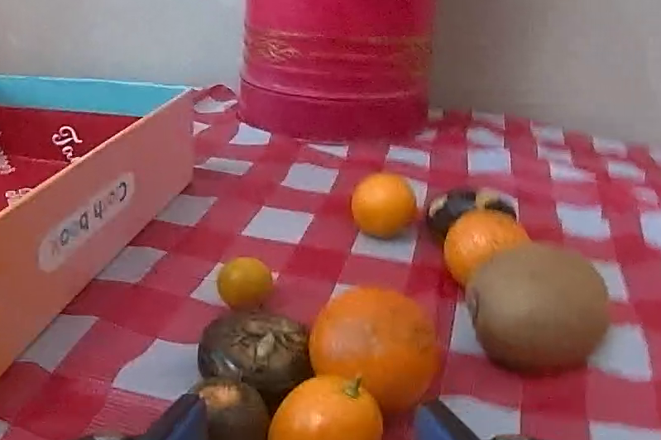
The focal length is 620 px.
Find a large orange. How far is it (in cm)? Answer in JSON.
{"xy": [378, 335], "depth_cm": 18.6}
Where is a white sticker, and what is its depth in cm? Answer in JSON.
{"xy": [102, 208], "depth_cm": 26.3}
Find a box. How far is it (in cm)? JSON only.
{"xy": [1, 189], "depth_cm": 34.3}
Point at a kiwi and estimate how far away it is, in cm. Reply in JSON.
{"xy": [538, 305], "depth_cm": 21.2}
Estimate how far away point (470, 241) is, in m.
0.260
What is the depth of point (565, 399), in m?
0.212
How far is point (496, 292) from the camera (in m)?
0.219
